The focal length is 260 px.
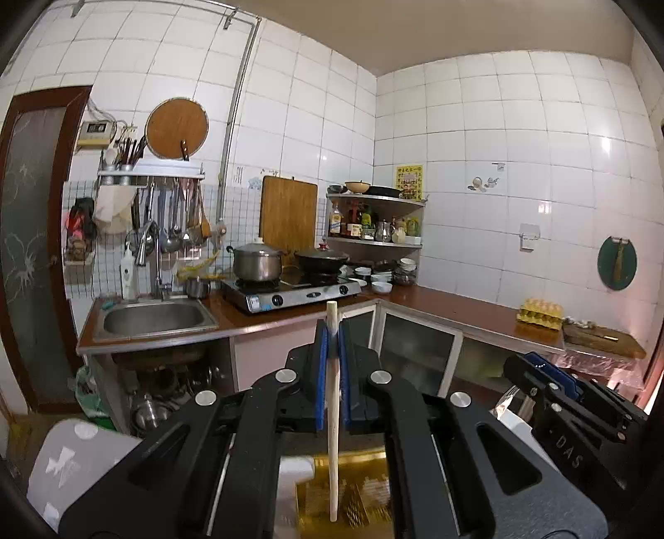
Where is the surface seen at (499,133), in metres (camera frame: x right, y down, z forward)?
(1.181, -0.922, 1.347)

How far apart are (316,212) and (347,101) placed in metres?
1.031

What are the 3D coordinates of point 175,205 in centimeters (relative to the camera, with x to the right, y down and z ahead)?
(-80.3, -30.4, 111.9)

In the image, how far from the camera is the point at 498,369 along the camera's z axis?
101.7 centimetres

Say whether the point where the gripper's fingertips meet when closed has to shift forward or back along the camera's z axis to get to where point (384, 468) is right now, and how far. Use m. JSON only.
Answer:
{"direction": "forward", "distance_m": 0.101}

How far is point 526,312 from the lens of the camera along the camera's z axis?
3.642ft

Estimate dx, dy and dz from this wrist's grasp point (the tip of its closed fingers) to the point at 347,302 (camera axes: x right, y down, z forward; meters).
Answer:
(0.086, 0.172, 1.248)

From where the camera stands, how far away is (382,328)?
1493 millimetres

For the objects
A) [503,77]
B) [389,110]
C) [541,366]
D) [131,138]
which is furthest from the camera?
[389,110]

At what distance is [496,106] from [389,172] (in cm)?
110.1

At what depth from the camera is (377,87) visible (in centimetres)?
207.3

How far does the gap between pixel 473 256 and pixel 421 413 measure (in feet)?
5.970

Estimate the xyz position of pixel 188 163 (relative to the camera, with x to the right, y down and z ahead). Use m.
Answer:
(-0.760, -0.531, 1.133)

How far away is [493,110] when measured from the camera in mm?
1344

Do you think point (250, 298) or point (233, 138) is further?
point (233, 138)

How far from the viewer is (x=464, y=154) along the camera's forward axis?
157.8cm

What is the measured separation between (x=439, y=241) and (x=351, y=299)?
853 millimetres

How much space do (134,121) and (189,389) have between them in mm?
1493

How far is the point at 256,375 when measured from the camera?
1.048 m

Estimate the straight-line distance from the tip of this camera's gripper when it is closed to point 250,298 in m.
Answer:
0.960

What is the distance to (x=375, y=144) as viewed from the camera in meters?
2.157

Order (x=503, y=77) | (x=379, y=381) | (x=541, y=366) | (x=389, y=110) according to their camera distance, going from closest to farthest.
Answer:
(x=379, y=381), (x=541, y=366), (x=503, y=77), (x=389, y=110)

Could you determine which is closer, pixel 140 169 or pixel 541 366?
pixel 541 366

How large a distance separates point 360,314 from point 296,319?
45.9 centimetres

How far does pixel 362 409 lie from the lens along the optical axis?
2.68 inches

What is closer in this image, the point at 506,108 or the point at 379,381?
the point at 379,381

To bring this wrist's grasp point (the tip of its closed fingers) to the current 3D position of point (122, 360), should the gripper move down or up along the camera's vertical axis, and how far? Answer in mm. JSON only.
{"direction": "down", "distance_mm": 329}
